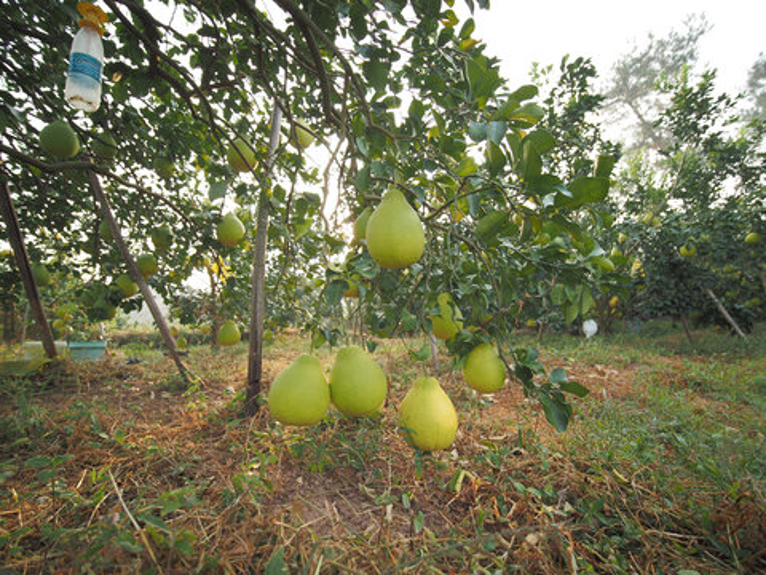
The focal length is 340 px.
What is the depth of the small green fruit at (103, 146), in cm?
243.0
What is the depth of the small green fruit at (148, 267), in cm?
261.9
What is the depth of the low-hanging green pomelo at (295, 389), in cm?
108.0
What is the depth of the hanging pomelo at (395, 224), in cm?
96.4
